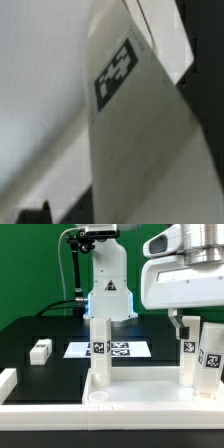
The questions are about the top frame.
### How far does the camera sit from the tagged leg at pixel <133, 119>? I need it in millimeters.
73 mm

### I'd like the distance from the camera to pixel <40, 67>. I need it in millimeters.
193 mm

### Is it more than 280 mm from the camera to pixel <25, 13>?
No

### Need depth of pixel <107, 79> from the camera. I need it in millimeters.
101 mm

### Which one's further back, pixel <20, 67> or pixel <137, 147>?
Pixel <20, 67>

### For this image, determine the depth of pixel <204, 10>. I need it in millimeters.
190 mm

